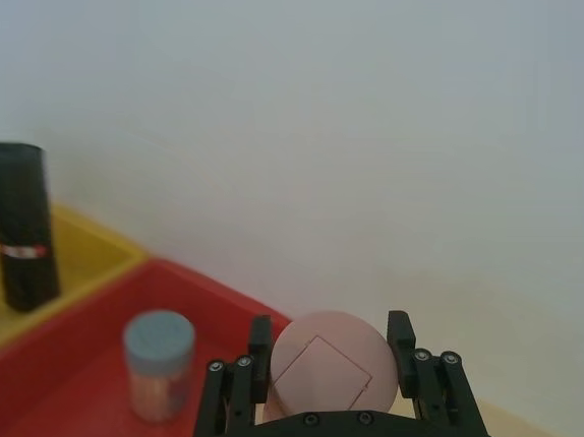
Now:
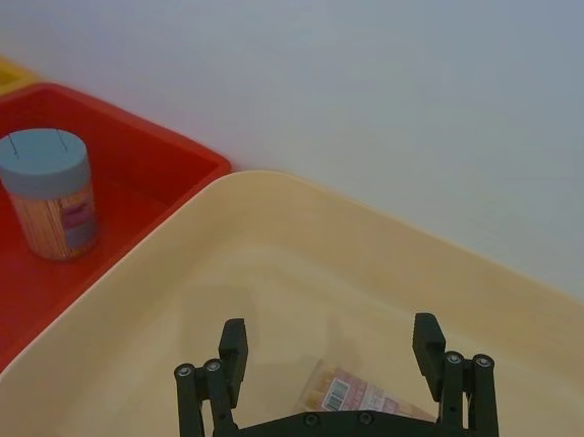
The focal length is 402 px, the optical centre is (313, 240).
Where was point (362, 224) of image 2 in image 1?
hidden
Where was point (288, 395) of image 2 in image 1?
out of view
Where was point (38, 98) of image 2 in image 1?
[147, 273]
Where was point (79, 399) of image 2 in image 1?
out of view
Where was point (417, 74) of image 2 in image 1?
[470, 279]
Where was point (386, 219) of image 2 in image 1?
hidden
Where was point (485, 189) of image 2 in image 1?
[535, 371]
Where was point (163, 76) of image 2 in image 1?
[250, 258]
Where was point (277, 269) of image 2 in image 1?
hidden
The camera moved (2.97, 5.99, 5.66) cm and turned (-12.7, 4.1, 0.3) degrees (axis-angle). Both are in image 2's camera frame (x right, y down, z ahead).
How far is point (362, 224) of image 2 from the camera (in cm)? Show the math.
Match in image 1: hidden, so can't triangulate
Depth by eye: about 29.1 cm
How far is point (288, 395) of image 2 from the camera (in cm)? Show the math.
Match in image 1: out of view, so can't triangulate
Depth by eye: about 25.9 cm
